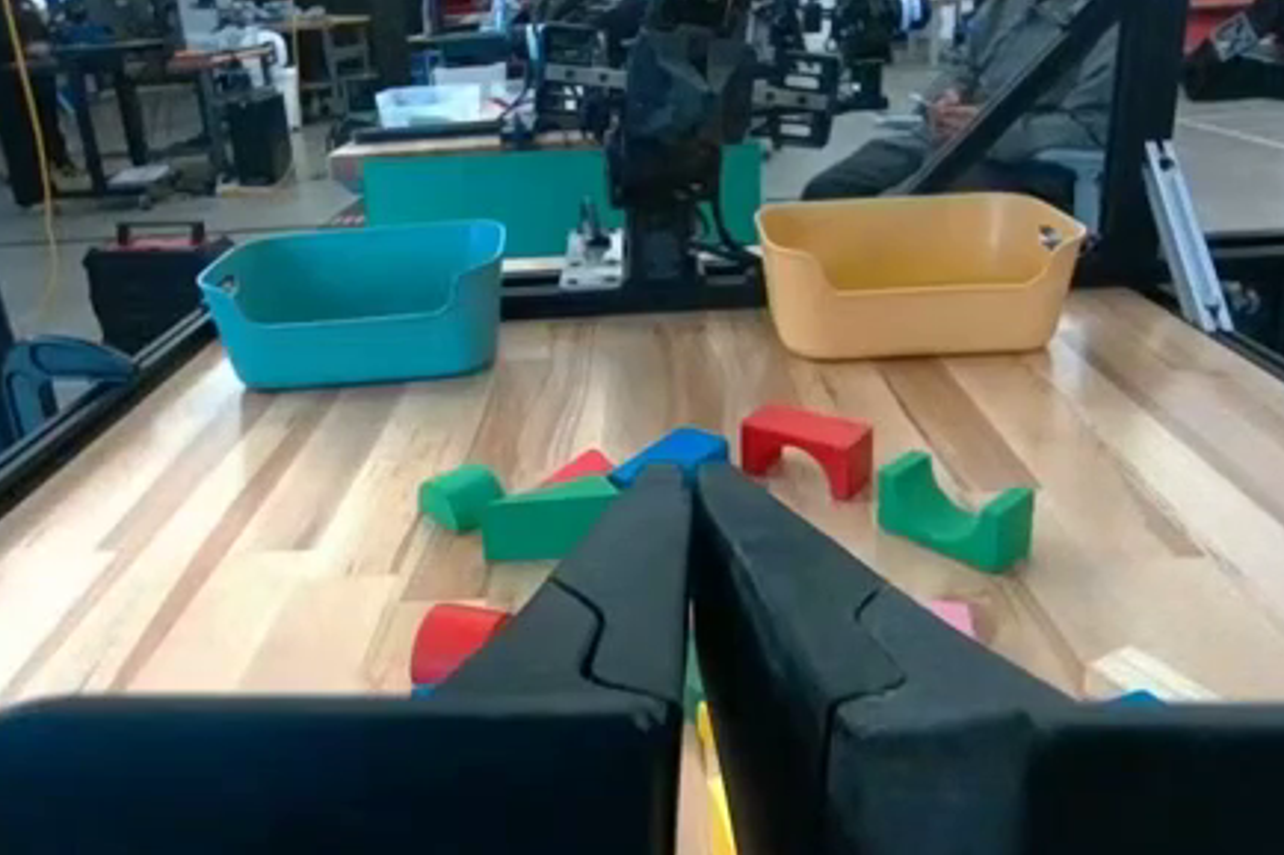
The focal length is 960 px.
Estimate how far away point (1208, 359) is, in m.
0.60
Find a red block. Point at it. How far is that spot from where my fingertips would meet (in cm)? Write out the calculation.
Where the fingertips would meet: at (695, 511), depth: about 11.0 cm
Red block: at (460, 628), depth: about 36.9 cm
Ahead = object depth - fingertip depth = 36.9 - 11.0 = 25.9 cm
Right of the fingertips: about -6.6 cm
Down from the fingertips: about 9.1 cm
Distance = sqrt(ahead^2 + right^2 + down^2) = sqrt(25.9^2 + (-6.6)^2 + 9.1^2) = 28.2 cm
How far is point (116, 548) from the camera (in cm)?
47.7
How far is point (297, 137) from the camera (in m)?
4.51
